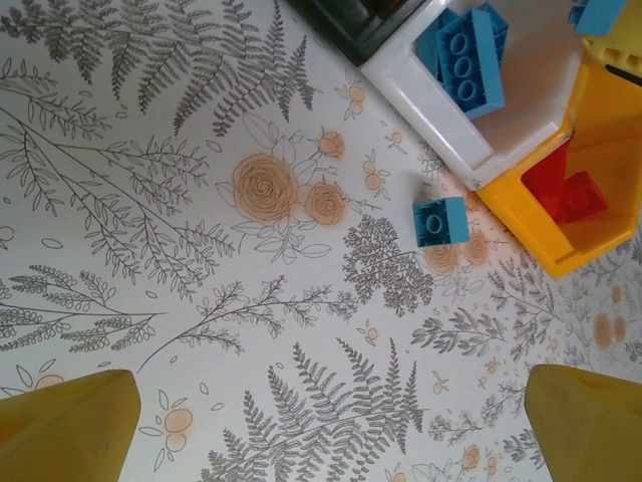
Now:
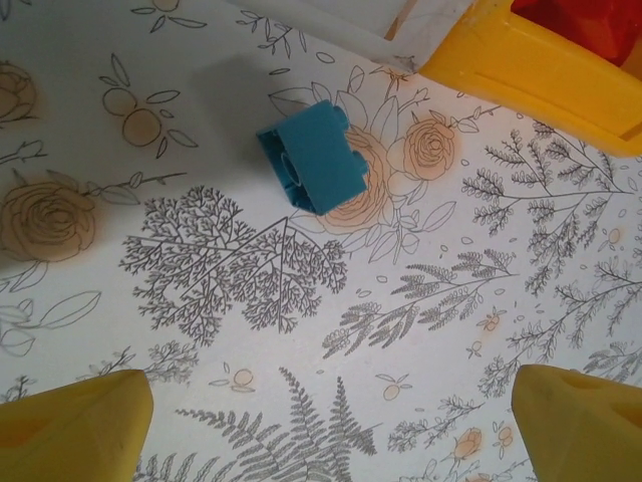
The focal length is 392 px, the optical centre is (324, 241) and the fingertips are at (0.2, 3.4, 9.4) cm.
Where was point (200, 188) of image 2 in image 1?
[385, 219]
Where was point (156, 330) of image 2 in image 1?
[345, 282]
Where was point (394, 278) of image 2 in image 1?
[451, 311]
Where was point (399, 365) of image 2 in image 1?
[444, 370]
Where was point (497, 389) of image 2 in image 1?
[490, 420]
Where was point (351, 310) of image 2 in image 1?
[429, 320]
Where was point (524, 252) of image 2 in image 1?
[511, 329]
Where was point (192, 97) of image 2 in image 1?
[394, 179]
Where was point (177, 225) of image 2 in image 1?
[371, 231]
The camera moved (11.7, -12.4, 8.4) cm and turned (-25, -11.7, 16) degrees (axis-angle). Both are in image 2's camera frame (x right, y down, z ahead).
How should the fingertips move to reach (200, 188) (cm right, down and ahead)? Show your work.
Same point in image 1: (385, 219)
Lens distortion: small
Without the rotation = (385, 219) rotated by (25, 11.7, -16) degrees = (449, -8)
Disparity in x = 449 - 200 = 249 px
Pixels from centre = 449 - 324 = 125 px
Depth = (focal length × move right - pixels from centre × move ahead) / disparity = (392 × 11.7 - 125 × 8.4) / 249 = (4586.4 - 1050) / 249 = 3536.4 / 249 = 14.2 cm
Right of the camera = (x - centre x) × depth / focal length = (200 - 324) × 14.2 / 392 = -4.5 cm
Down from the camera = (y - centre y) × depth / focal length = (188 - 241) × 14.2 / 392 = -1.9 cm
From the fingertips = (right, down, depth) - fingertips = (-4.5, -1.9, 14.2) - (0.2, 3.4, 9.4) = (-4.7, -5.3, 4.8) cm
Between the fingers? no
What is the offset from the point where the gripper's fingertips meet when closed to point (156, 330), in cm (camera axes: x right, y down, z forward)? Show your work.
Same point in image 1: (345, 282)
Lens distortion: small
Without the rotation = (345, 282) rotated by (25, 11.7, -16) degrees = (417, 85)
Disparity in x = 417 - 156 = 261 px
Pixels from centre = 417 - 324 = 93 px
Depth = (focal length × move right - pixels from centre × move ahead) / disparity = (392 × 11.7 - 93 × 8.4) / 261 = (4586.4 - 781.2) / 261 = 3805.2 / 261 = 14.6 cm
Right of the camera = (x - centre x) × depth / focal length = (156 - 324) × 14.6 / 392 = -6.3 cm
Down from the camera = (y - centre y) × depth / focal length = (330 - 241) × 14.6 / 392 = 3.3 cm
From the fingertips = (right, down, depth) - fingertips = (-6.3, 3.3, 14.6) - (0.2, 3.4, 9.4) = (-6.5, -0.1, 5.2) cm
Between the fingers? no
